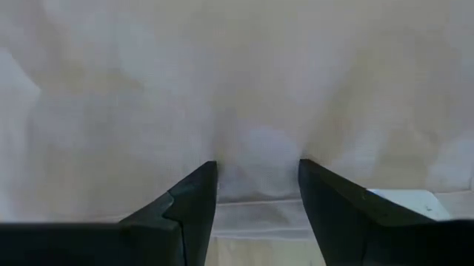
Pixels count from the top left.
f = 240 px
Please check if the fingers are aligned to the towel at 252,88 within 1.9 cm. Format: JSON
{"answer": false}
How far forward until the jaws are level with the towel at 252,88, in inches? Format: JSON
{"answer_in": 0.5}
